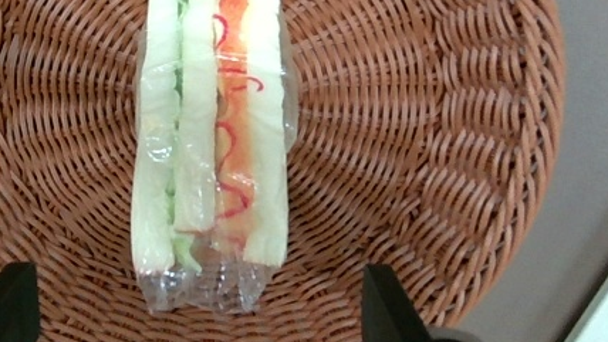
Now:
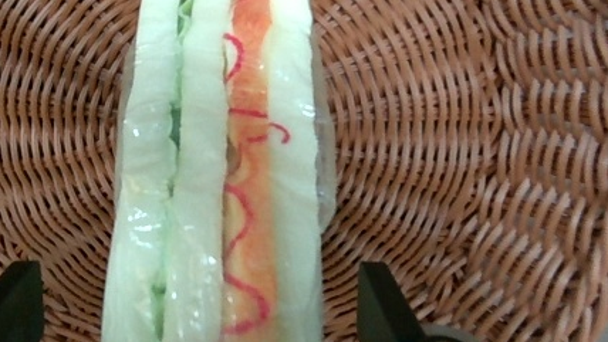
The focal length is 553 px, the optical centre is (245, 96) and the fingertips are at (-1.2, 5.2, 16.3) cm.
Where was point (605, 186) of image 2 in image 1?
[517, 128]
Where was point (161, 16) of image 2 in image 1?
[165, 3]
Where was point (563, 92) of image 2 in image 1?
[484, 56]
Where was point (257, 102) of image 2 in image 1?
[239, 63]
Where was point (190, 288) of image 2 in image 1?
[192, 185]
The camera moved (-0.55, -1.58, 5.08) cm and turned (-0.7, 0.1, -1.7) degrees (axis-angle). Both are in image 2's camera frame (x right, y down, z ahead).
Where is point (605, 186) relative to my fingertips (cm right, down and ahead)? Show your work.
Match in image 1: (517, 128)
Lens distortion: small
Without the rotation = (517, 128) rotated by (0.7, -0.1, 1.7) degrees = (515, 129)
Shift in x = 515 - 605 = -90 px
Pixels from centre = 515 - 245 = 270 px
Depth = (focal length * move right - pixels from centre * move ahead) / shift = (553 * (-0.55) - 270 * 5.08) / (-90) = (-304.15 - 1371.6) / (-90) = -1675.75 / (-90) = 18.6 cm
Right of the camera = (x - centre x) * depth / focal length = (605 - 245) * 18.6 / 553 = 12.1 cm
Down from the camera = (y - centre y) * depth / focal length = (186 - 96) * 18.6 / 553 = 3.0 cm
From the fingertips = (right, down, depth) - fingertips = (12.1, 3.0, 18.6) - (-1.2, 5.2, 16.3) = (13.3, -2.2, 2.3) cm
Between the fingers? no
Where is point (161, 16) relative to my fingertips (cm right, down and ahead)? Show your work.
Match in image 1: (165, 3)
Lens distortion: small
Without the rotation = (165, 3) rotated by (0.7, -0.1, 1.7) degrees = (167, -6)
Shift in y = -6 - 16 = -22 px
Pixels from centre = -6 - 96 = -102 px
Depth = (focal length * move down - pixels from centre * move ahead) / shift = (553 * (-1.58) - (-102) * 5.08) / (-22) = (-873.74 - (-518.16)) / (-22) = -355.58 / (-22) = 16.2 cm
Right of the camera = (x - centre x) * depth / focal length = (161 - 245) * 16.2 / 553 = -2.5 cm
Down from the camera = (y - centre y) * depth / focal length = (16 - 96) * 16.2 / 553 = -2.3 cm
From the fingertips = (right, down, depth) - fingertips = (-2.5, -2.3, 16.2) - (-1.2, 5.2, 16.3) = (-1.3, -7.5, -0.1) cm
Between the fingers? no
